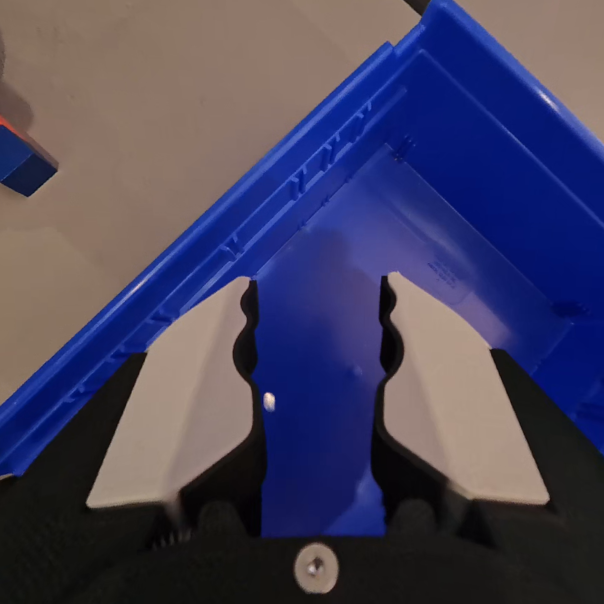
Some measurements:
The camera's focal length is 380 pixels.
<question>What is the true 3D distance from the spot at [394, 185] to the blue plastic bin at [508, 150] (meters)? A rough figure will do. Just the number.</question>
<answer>0.08</answer>
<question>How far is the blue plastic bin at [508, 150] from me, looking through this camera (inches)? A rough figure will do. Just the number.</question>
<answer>8</answer>
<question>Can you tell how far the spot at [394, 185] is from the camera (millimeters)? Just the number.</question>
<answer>260</answer>
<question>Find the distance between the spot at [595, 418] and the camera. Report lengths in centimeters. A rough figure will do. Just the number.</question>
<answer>19</answer>
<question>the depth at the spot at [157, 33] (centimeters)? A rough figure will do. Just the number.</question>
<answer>26</answer>
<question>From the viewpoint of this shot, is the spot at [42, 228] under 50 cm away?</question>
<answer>Yes</answer>
